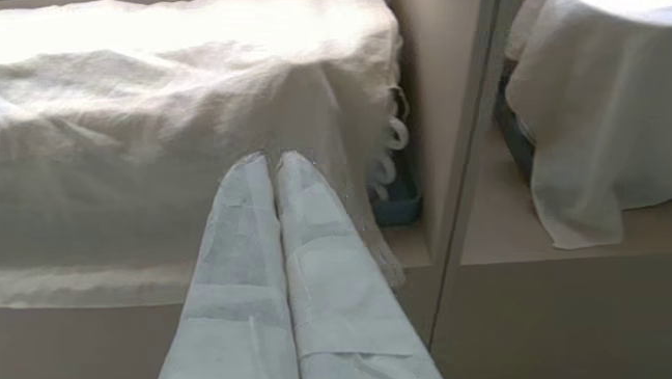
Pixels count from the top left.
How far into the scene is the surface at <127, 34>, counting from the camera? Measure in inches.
The depth is 33.7 inches.
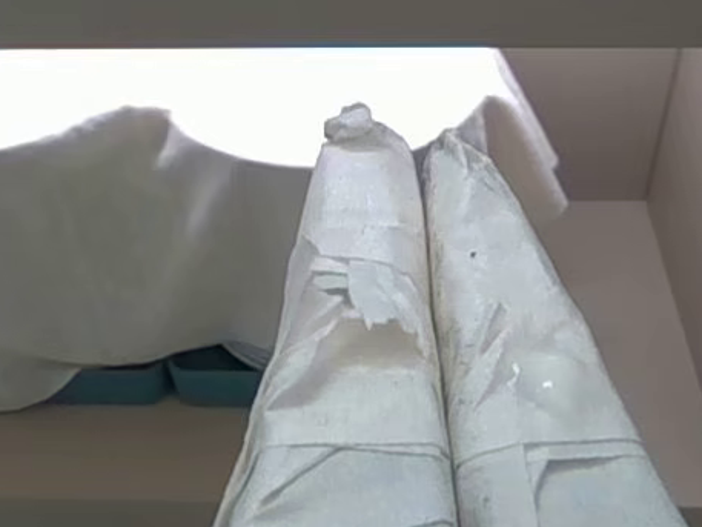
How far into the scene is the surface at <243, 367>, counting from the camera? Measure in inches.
The depth is 31.7 inches.
